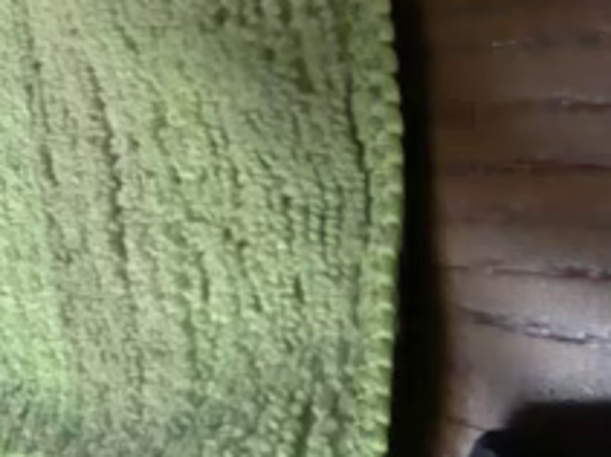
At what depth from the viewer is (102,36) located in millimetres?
118

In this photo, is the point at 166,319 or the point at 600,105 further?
the point at 166,319

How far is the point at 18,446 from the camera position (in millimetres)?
150

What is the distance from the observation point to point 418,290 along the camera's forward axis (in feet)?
0.342

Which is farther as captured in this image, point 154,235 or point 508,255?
point 154,235

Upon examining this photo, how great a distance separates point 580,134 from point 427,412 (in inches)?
1.38

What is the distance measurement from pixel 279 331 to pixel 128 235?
0.027 metres

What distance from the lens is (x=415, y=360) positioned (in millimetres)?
107

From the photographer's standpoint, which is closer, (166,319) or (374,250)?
(374,250)

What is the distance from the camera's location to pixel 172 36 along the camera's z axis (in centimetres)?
11.0

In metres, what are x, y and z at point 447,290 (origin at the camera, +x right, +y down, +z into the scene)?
(0.013, 0.006, 0.102)

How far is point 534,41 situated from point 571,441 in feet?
0.123

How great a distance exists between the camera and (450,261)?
0.101m

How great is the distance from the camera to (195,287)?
4.76 inches

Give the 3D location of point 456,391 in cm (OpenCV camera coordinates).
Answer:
(1.4, 1.7, 10.4)

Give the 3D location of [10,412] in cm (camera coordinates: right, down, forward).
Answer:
(-4.9, 3.1, 15.5)

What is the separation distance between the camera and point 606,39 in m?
0.086

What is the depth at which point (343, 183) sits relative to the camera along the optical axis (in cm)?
10.2

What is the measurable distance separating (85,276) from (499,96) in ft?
0.225

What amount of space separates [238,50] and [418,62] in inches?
0.76
